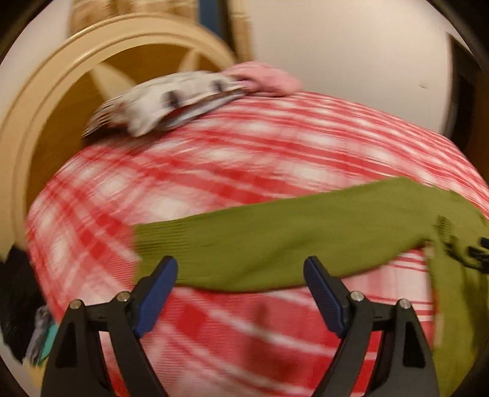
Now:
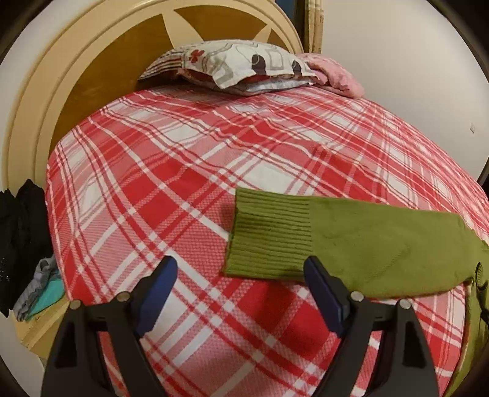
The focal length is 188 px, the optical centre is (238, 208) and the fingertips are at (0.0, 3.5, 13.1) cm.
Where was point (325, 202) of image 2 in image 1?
[205, 217]
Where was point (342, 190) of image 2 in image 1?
[236, 198]
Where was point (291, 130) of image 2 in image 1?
[199, 157]
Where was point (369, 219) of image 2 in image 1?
[251, 220]
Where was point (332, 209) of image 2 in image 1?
[212, 221]
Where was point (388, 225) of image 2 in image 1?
[276, 220]
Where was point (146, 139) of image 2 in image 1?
[88, 198]
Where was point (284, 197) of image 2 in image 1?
[169, 222]
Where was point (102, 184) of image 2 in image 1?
[64, 240]
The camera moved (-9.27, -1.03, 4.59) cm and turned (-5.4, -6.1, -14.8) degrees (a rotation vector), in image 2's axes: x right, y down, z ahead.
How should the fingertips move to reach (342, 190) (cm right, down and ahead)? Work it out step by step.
Same point in image 1: (236, 198)
Lens distortion: too large to triangulate
Estimated depth: about 18.8 cm
Right of the camera: about 11.8 cm
Down from the camera: about -2.1 cm
From the fingertips = (right, down, depth) - fingertips = (11.8, -2.1, 18.8) - (0.0, 3.5, 13.1) = (11.8, -5.6, 5.7) cm
Is that point where the fingertips would close? no
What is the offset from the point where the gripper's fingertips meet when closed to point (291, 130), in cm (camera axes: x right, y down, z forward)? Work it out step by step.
Same point in image 1: (199, 157)
Lens distortion: too large to triangulate
Estimated depth: about 27.7 cm
Right of the camera: about 8.6 cm
Down from the camera: about -12.6 cm
From the fingertips = (right, down, depth) - fingertips = (8.6, -12.6, 27.7) - (0.0, 3.5, 13.1) = (8.6, -16.1, 14.6) cm
Is that point where the fingertips would close? no
